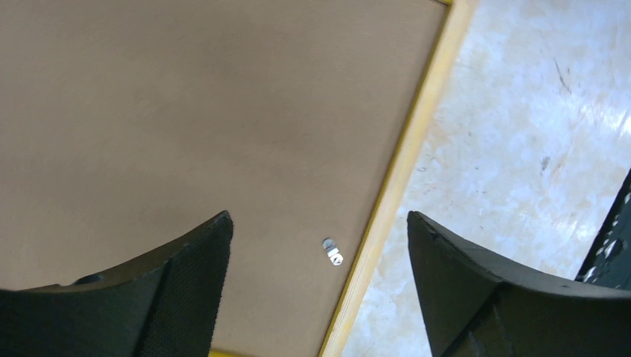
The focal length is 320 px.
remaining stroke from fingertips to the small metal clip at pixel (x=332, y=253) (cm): 3.7
